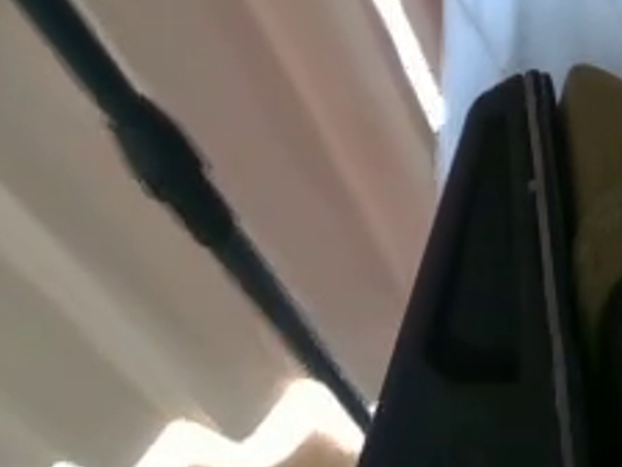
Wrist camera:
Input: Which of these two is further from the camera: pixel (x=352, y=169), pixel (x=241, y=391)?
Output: pixel (x=241, y=391)
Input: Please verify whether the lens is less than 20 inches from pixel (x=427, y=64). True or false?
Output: false
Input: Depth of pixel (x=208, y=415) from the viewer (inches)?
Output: ~48.3 inches
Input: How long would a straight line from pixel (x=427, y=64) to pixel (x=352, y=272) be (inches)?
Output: ~11.6 inches
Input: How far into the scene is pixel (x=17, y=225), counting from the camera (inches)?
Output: ~36.5 inches
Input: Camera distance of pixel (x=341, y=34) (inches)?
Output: ~30.0 inches
